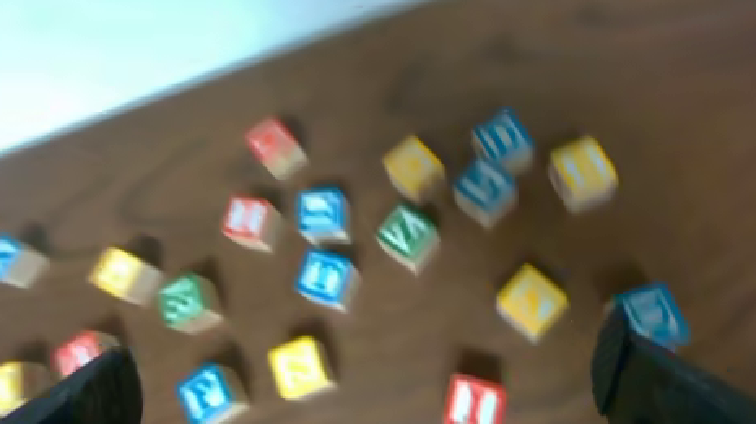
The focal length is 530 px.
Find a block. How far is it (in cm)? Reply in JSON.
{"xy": [581, 171], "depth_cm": 34.2}
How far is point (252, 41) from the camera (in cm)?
45.9
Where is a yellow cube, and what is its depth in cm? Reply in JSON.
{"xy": [530, 301], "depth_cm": 31.8}
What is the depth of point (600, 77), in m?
0.400
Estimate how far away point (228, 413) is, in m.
0.341
